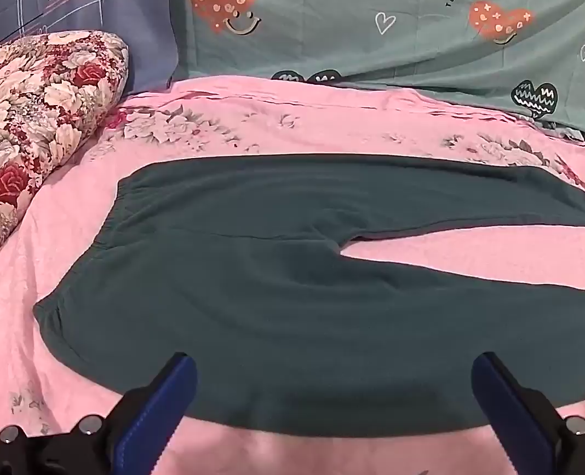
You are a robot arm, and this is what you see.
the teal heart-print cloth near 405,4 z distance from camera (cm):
53.9
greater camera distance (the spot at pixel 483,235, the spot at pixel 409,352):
spot at pixel 483,235
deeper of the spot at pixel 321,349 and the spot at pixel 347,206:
spot at pixel 347,206
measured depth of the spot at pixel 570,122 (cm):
61.0
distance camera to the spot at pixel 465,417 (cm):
16.6
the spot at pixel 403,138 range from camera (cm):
50.1
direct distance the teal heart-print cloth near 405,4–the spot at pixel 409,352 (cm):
66.4
